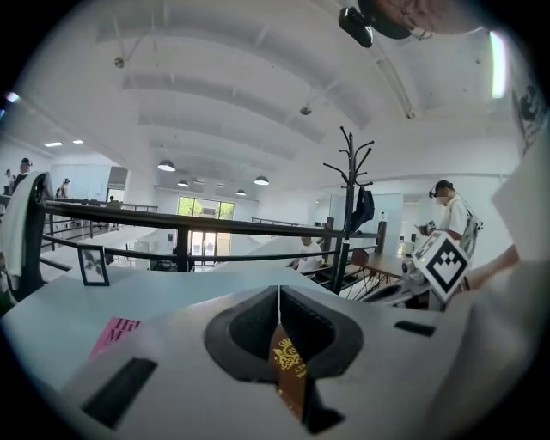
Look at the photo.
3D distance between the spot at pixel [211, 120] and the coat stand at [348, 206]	416 cm.
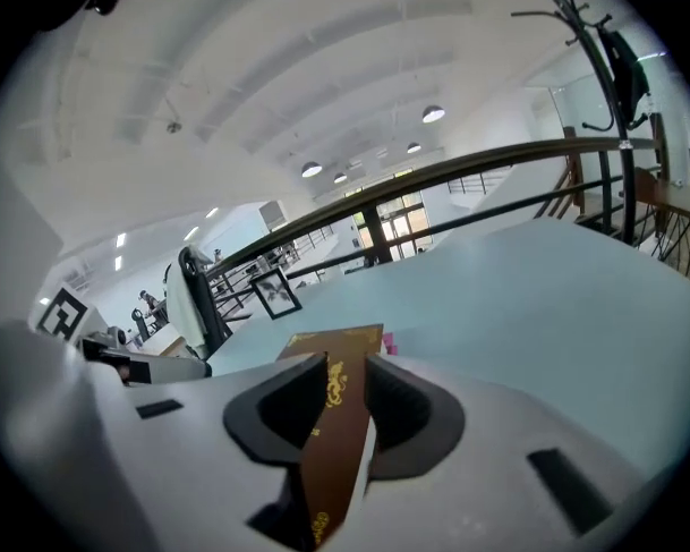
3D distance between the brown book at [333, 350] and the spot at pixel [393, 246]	58 cm.
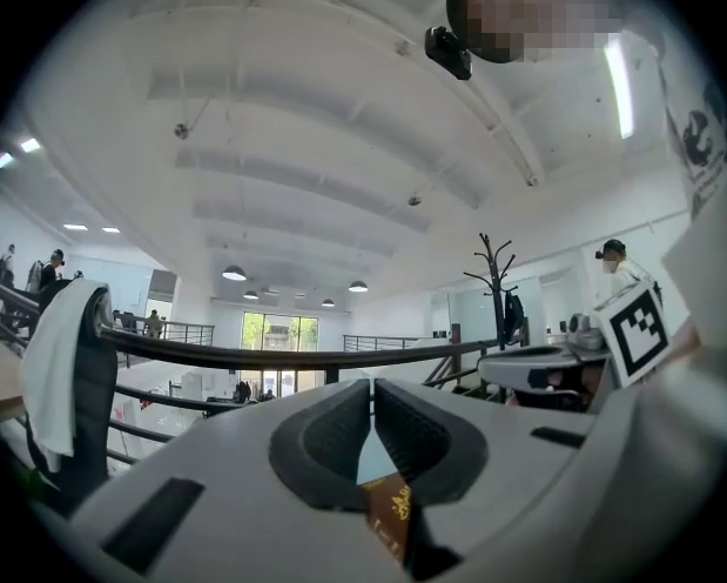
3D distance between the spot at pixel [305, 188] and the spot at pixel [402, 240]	281 cm.
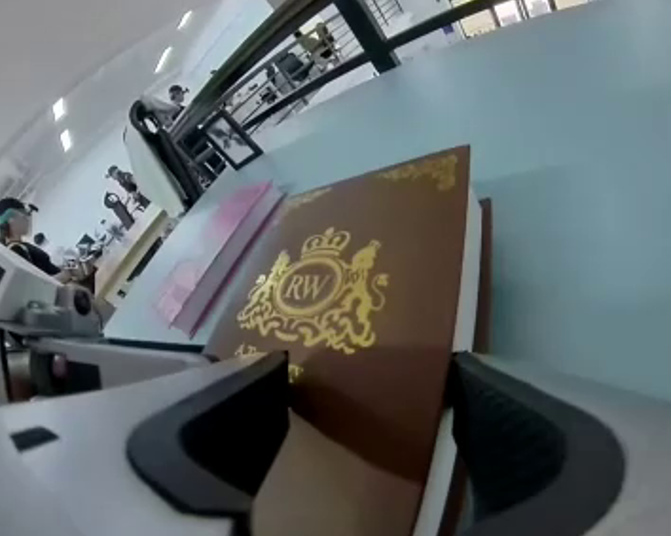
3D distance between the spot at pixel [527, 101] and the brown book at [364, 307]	27 cm.
